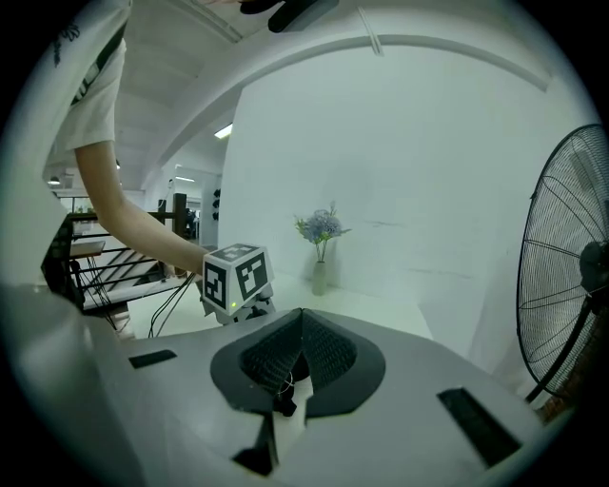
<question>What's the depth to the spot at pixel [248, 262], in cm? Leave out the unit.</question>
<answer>17.4</answer>
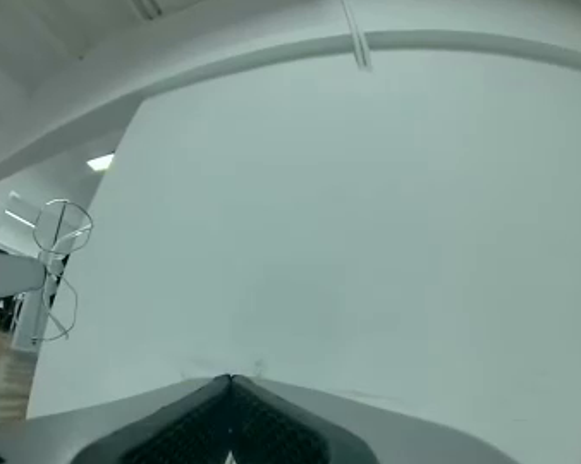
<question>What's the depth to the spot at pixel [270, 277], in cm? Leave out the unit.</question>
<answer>52.7</answer>
